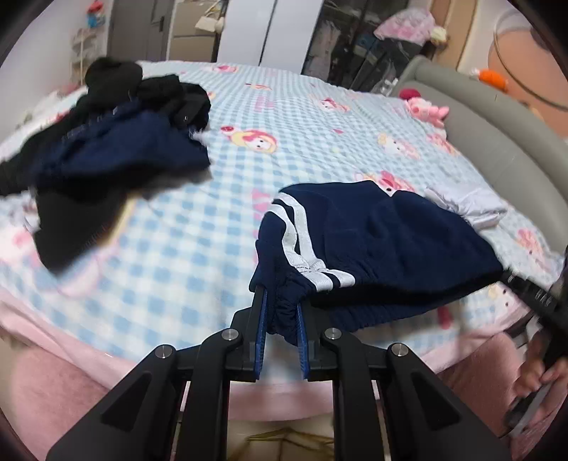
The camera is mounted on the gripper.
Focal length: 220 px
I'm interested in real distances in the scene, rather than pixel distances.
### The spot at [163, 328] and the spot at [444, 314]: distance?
341 millimeters

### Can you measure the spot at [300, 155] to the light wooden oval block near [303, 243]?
No light wooden oval block in view

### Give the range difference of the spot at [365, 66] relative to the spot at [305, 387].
1436 millimeters

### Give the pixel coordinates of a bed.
[170, 255]

